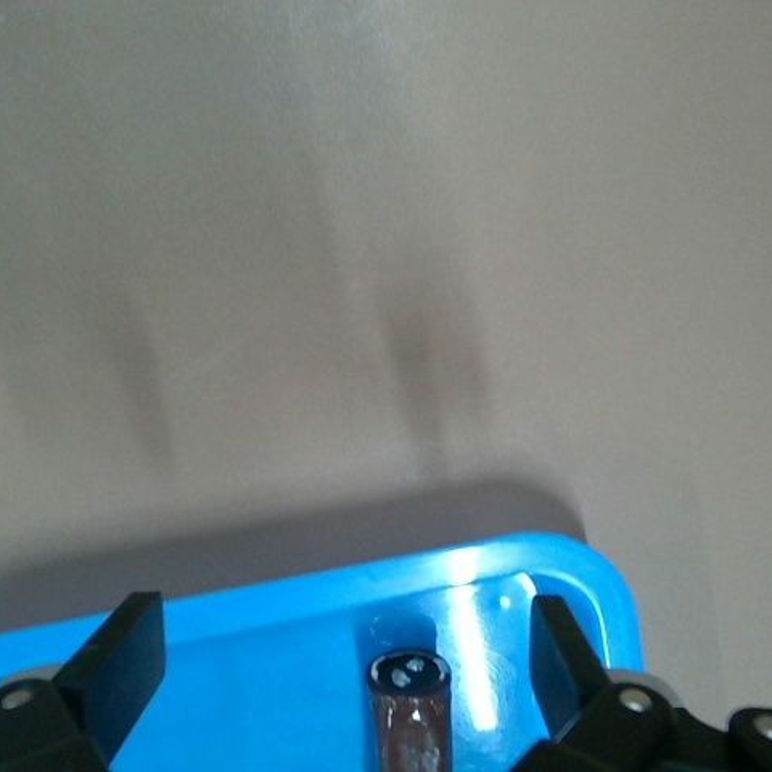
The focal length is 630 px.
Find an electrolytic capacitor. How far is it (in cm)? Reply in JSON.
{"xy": [407, 710], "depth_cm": 20.2}
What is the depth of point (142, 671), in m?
0.138
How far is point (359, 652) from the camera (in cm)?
22.7
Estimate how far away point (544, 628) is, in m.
0.136
